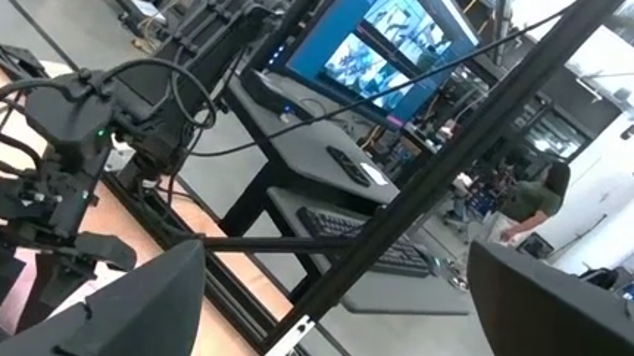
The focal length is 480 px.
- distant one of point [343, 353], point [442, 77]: Point [343, 353].
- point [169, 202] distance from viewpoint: 3 ft.
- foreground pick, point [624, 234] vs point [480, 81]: Point [480, 81].
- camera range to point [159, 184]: 3 ft.
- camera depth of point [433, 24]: 4 ft.
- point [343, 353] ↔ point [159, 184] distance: 6 ft.
